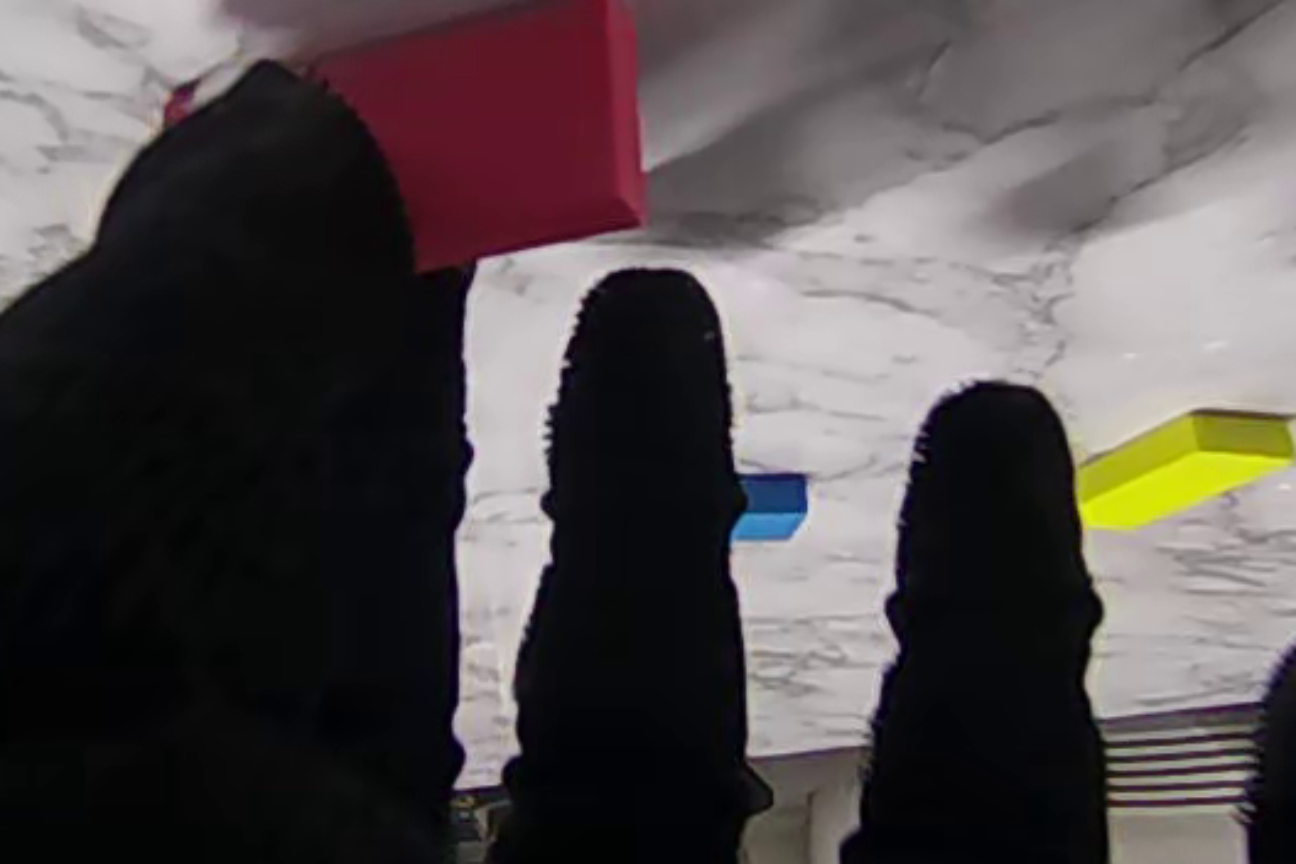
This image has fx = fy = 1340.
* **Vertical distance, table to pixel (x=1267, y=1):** 0.0 cm.
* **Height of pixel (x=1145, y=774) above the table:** 2.2 cm.
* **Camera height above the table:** 7.0 cm.
